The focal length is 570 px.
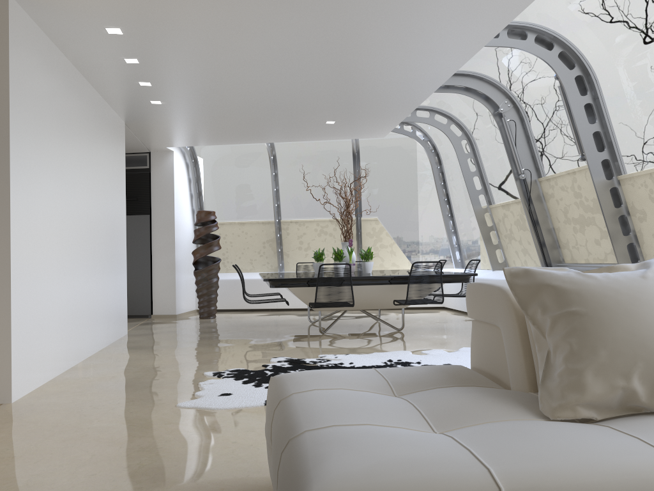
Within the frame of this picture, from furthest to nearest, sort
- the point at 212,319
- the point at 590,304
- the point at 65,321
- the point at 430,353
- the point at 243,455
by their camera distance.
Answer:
the point at 212,319 > the point at 430,353 > the point at 65,321 > the point at 243,455 > the point at 590,304

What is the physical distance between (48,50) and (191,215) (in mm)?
5943

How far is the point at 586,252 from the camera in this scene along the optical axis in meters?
6.65

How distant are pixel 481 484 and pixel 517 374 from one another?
93 centimetres

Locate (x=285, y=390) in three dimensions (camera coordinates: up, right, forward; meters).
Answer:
(-0.55, -0.16, 2.14)

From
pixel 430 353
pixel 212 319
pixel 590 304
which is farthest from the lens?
pixel 212 319

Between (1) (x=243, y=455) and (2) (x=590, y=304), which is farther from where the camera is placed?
(1) (x=243, y=455)

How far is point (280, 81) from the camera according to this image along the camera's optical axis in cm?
616

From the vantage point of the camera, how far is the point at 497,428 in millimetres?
1564

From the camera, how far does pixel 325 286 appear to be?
5997mm

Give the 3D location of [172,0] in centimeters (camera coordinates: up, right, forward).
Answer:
(182, -115, 421)

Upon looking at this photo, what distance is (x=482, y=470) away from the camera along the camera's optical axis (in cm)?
129

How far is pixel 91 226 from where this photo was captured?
19.9 feet

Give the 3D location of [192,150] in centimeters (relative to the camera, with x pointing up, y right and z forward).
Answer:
(177, -251, 1056)

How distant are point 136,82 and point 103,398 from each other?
11.6ft

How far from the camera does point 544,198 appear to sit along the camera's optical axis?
7.19 metres

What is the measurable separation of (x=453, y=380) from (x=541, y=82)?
5.28 m

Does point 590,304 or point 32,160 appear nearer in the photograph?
point 590,304

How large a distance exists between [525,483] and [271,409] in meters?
1.08

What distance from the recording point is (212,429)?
325cm

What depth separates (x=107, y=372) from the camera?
198 inches

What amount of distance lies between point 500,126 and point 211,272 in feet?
16.7

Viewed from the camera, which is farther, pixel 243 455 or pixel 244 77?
pixel 244 77
